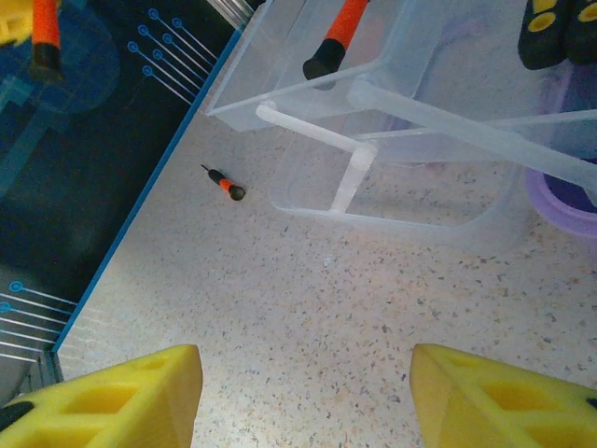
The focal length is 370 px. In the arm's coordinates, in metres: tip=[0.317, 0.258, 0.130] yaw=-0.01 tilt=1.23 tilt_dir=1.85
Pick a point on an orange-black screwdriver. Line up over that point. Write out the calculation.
Orange-black screwdriver: at (235, 191)
Going straight down, the gripper lands at: (471, 426)
Gap right in the picture ≈ -0.176 m
Gap up in the picture ≈ 0.243 m
Picture right, in the arm's axes = (cos(yaw), sin(yaw)) = (cos(-0.01), sin(-0.01)) = (1.000, -0.010)
Picture up, in the arm's axes = (-sin(yaw), cos(yaw)) = (0.010, 1.000)
Move = gap right * picture right + gap up * picture up = -0.176 * (1.000, -0.010) + 0.243 * (0.010, 1.000) = (-0.174, 0.245) m
Target = tip + move = (0.317, 0.258) + (-0.174, 0.245) = (0.143, 0.503) m
Distance to move = sqrt((-0.174)^2 + 0.245^2) = 0.301 m
Lined up already (within 0.02 m)? 0.301 >= 0.02, so no
